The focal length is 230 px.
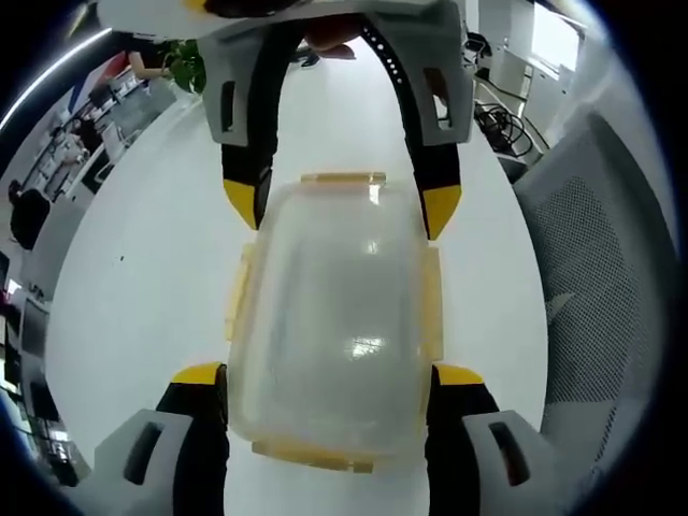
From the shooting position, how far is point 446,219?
11.5cm

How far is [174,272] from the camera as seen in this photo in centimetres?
22.6

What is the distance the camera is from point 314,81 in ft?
1.433

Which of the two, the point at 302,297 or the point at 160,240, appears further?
the point at 160,240

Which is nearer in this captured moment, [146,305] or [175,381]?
[175,381]

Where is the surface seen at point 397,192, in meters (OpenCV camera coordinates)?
(0.050, -0.058, 0.185)

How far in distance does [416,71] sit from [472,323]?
0.181 metres

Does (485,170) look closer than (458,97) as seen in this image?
No

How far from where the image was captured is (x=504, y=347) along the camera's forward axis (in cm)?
14.6

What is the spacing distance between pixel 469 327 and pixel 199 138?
0.580 m

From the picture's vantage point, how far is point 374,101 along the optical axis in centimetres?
34.2

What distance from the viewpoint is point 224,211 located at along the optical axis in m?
0.256

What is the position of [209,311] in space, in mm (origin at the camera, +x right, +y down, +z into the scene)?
(-129, 51, 198)

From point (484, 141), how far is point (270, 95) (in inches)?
13.25

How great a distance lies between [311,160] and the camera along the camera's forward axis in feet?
0.902

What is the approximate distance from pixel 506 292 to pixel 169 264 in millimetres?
379

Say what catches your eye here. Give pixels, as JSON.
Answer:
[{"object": "white table", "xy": [140, 280]}, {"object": "clear container", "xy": [333, 323]}]

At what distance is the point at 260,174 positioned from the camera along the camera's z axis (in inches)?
4.39
